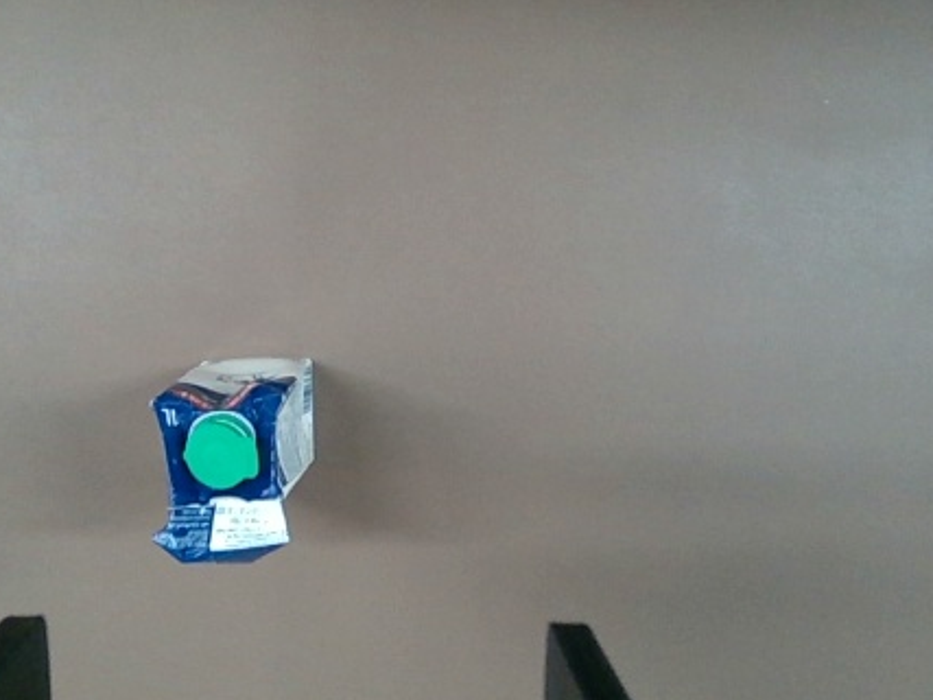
<question>Compute the depth of the green cap near column 221, row 447 in camera coordinates. Tell me briefly.</question>
<answer>Approximately 37.4cm.</answer>
<question>How wide is the green cap near column 221, row 447 from the gripper's point of view? Tell me briefly.</question>
<answer>The green cap near column 221, row 447: about 3.2cm.</answer>
